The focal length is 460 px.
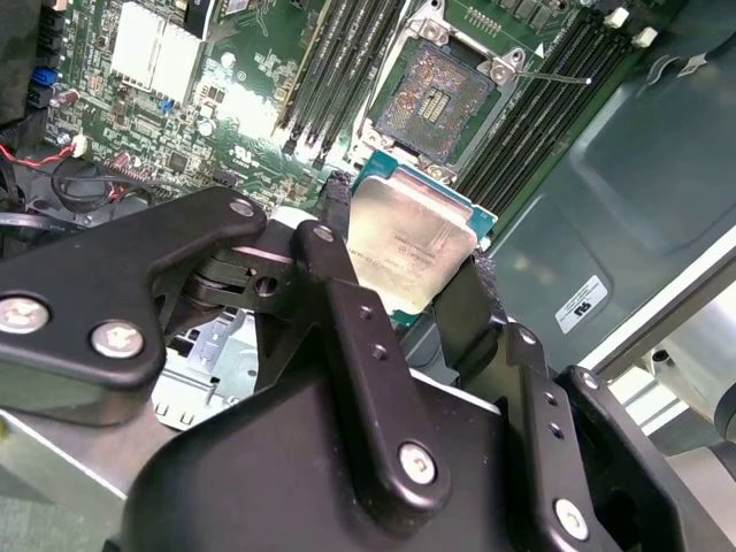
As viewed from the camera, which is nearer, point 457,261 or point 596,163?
point 457,261

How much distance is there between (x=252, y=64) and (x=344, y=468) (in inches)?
10.45

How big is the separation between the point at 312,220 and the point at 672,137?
20.1 centimetres

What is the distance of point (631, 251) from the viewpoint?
0.689 ft

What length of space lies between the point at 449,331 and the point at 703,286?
105 millimetres

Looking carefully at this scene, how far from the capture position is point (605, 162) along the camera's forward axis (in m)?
0.258

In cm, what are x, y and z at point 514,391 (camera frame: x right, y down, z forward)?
(3.1, 2.5, 9.5)

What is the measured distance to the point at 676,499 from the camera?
0.083 metres

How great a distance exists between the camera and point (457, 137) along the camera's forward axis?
28.8 cm

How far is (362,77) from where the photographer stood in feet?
0.886

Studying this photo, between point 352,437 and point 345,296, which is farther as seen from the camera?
point 345,296

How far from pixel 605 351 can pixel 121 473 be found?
18.7 cm

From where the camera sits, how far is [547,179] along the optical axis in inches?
11.83

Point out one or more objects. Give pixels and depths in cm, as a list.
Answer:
- small flat square silver-topped cpu (413, 252): 14.7 cm

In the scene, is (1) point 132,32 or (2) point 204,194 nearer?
(2) point 204,194

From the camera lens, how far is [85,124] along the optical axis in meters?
0.295

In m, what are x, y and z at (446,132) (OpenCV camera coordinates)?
(0.051, -0.089, 0.287)

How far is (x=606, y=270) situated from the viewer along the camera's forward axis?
0.720 ft
